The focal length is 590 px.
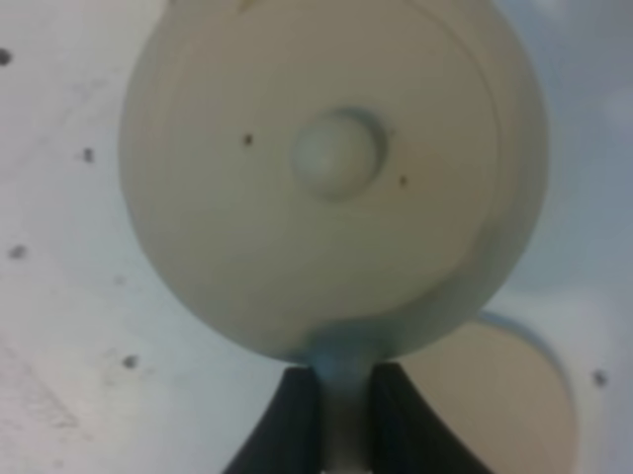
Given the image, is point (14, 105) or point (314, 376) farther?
point (14, 105)

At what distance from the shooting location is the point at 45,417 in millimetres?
275

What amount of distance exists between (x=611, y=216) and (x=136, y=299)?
0.225 metres

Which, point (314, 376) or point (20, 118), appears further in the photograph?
point (20, 118)

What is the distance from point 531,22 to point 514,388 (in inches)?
6.69

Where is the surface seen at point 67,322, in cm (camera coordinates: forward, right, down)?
(27.6, -11.3, 3.7)

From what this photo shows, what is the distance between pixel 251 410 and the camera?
278mm

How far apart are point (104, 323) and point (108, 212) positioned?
2.01 inches

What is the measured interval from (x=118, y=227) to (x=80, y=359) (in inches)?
2.48

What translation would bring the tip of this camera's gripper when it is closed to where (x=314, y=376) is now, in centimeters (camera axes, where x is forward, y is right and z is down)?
(-1.0, -0.5, -0.6)

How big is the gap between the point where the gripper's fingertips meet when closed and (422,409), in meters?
0.027

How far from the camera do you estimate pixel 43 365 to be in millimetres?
275

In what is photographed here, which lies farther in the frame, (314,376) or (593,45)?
(593,45)

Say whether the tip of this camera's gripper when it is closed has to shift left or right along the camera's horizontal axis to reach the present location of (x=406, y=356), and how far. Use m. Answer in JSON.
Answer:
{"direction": "right", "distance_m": 0.037}

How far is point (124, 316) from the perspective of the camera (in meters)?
0.277

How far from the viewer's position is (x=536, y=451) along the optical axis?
0.897ft

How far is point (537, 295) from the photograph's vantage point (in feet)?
0.922

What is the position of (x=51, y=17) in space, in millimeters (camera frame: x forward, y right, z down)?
(276, -121, -103)

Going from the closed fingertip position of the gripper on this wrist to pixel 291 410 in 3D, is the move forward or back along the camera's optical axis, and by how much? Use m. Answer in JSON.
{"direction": "back", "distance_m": 0.023}

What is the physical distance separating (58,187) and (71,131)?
26 millimetres

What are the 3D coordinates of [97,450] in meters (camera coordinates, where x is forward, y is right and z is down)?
(0.276, -0.100, 0.096)

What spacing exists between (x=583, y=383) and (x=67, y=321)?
0.241 m

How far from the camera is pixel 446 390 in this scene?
27.3 cm

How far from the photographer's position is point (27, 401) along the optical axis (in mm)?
275

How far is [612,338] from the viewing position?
0.282 meters
